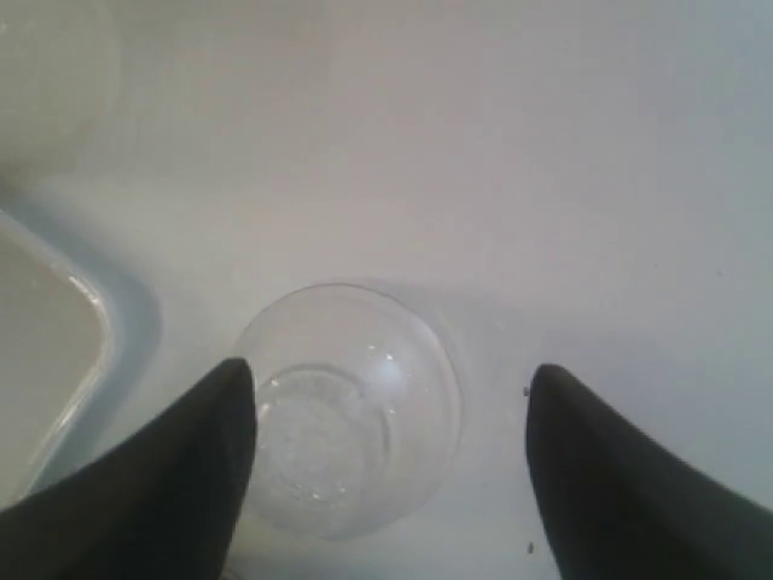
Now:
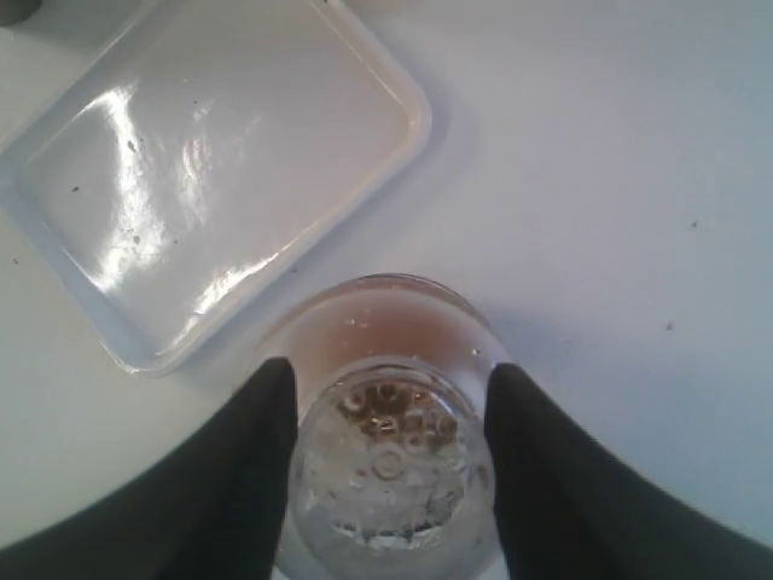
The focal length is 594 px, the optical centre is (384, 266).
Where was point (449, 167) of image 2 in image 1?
[169, 372]
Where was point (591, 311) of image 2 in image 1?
[406, 546]
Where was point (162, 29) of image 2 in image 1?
out of view
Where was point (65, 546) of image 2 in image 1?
on the gripper
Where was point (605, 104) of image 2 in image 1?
[362, 243]
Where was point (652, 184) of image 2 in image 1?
[451, 346]
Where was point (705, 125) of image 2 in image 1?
[505, 247]
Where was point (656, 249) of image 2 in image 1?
[476, 439]
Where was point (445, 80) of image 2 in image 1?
[135, 248]
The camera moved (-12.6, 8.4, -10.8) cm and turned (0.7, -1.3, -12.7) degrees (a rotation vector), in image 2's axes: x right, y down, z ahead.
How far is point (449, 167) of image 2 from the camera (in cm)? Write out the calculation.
In image 1: (169, 372)
Lens distortion: small
With the camera's turn undone = (169, 372) rotated by (-0.7, 1.3, 12.7) degrees = (165, 330)
Shift in x = 165 - 449 = -284 px
Pixels from centre = 165 - 384 = -219 px
Depth = (focal length * move right - pixels from centre * move ahead) / shift = (594 * (-12.6) - (-219) * (-10.8)) / (-284) = (-7484.4 - 2365.2) / (-284) = -9849.6 / (-284) = 34.7 cm
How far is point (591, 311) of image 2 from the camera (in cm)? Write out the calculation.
In image 1: (406, 546)
Lens distortion: small
With the camera's turn undone = (406, 546) rotated by (-0.7, 1.3, 12.7) degrees = (356, 554)
Shift in y = 554 - 311 = 243 px
Pixels from centre = 554 - 266 = 288 px
Depth = (focal length * move down - pixels from centre * move ahead) / shift = (594 * 8.4 - 288 * (-10.8)) / 243 = (4989.6 - (-3110.4)) / 243 = 8100 / 243 = 33.3 cm
